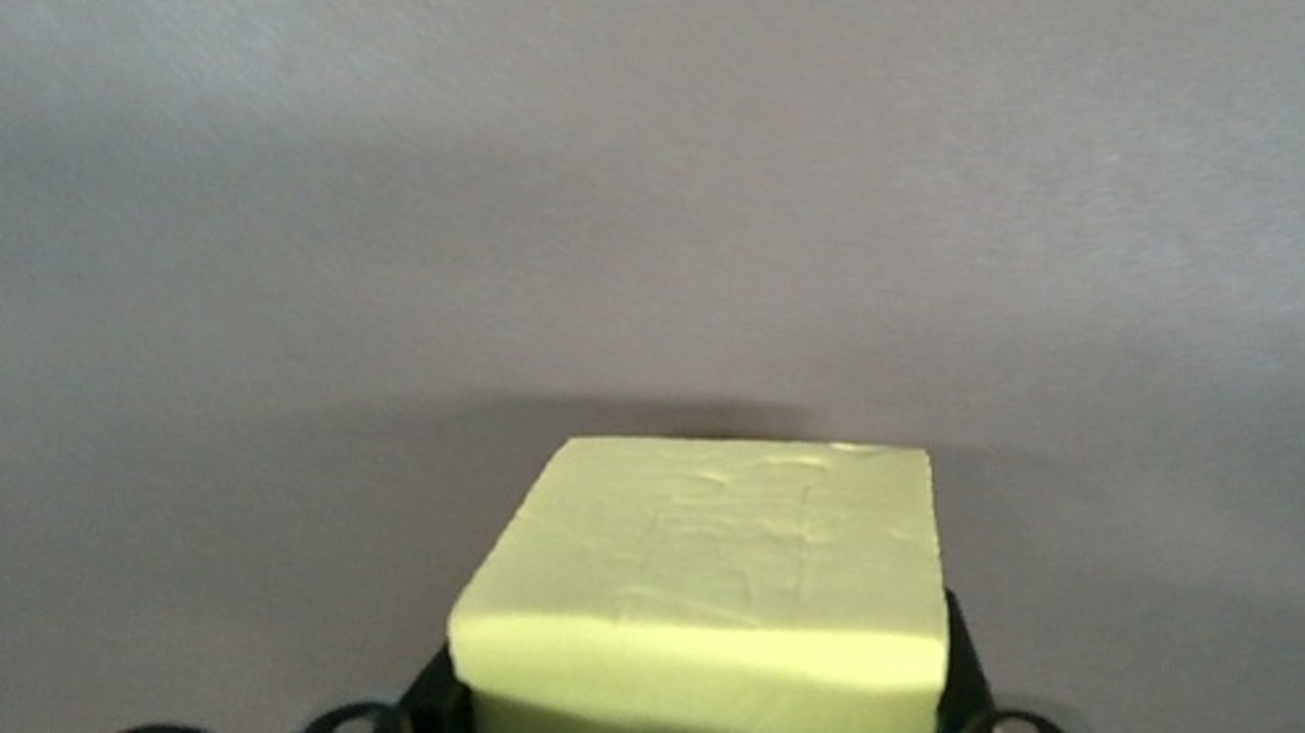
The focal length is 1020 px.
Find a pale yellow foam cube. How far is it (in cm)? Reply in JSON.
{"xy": [703, 624], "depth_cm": 12.2}
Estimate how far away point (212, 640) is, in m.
0.213
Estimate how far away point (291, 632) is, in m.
0.214
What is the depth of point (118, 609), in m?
0.212
